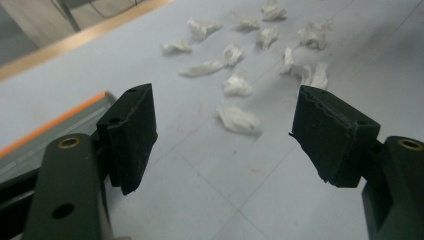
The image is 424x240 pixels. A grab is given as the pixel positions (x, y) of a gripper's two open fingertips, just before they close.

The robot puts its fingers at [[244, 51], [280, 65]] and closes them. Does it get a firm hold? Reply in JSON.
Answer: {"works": false, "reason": "finger_hits_object"}

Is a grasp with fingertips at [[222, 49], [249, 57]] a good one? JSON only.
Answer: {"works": true}

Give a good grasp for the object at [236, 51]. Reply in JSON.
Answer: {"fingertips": [[216, 52], [244, 62]]}

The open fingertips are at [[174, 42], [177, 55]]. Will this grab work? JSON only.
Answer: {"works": true}

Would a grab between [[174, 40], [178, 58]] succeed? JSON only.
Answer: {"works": true}

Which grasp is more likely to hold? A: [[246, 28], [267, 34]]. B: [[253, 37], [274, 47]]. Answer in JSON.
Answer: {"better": "B", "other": "finger_hits_object"}

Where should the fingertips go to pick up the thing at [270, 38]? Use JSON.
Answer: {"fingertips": [[250, 34], [281, 48]]}

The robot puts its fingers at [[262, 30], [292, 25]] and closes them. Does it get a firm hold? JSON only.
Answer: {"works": false, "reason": "misses"}

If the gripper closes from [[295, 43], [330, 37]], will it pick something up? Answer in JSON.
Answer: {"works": true}

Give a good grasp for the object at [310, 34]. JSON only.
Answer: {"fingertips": [[290, 39], [330, 35]]}

